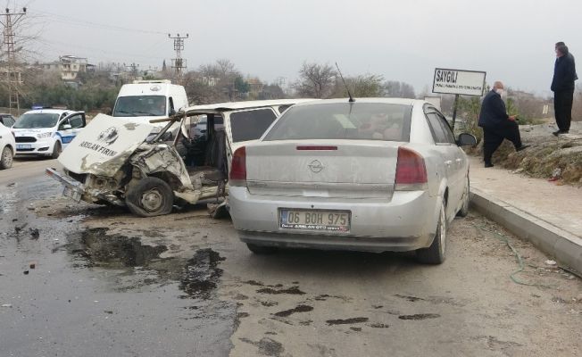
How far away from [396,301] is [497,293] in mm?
924

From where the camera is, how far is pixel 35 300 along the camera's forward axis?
4621 millimetres

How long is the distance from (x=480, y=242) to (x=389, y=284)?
6.80 feet

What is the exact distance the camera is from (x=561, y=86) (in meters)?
11.5

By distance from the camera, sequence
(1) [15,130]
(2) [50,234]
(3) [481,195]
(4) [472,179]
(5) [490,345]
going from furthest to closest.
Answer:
(1) [15,130]
(4) [472,179]
(3) [481,195]
(2) [50,234]
(5) [490,345]

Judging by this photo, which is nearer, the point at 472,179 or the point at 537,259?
the point at 537,259

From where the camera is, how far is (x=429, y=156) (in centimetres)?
516

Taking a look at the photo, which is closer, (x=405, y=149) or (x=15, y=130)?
(x=405, y=149)

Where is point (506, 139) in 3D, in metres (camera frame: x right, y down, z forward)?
(4.86, -0.88, 12.90)

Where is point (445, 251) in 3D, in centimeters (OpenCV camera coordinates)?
(165, 78, 610)

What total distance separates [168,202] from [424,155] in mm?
4400

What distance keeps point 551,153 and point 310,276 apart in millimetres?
7411

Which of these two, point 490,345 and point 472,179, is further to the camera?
point 472,179

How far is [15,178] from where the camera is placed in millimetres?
13812

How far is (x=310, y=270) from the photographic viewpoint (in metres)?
5.50

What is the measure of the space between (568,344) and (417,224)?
1.51 m

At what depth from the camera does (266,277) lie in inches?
208

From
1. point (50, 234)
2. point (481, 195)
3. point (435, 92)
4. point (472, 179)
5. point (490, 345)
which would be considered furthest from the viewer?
point (435, 92)

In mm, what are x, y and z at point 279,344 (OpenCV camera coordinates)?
(-73, 1086, 3730)

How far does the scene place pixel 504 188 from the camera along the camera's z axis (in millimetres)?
9312

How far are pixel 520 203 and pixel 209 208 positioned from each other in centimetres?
434

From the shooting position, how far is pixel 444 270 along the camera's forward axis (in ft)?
18.0

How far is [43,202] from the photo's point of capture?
9.76m
